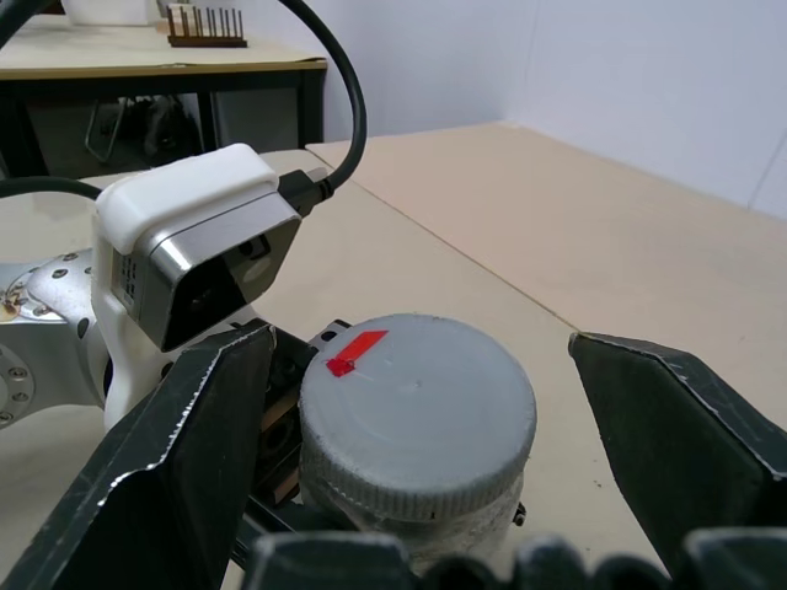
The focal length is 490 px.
(1) To grasp the ribbed grey lid, what opening width is needed (millimeters)? Leave out the unit.
Solution: 44
(2) How far away from the viewer does the ribbed grey lid sit (millimeters)? Leave out the unit.
Solution: 88
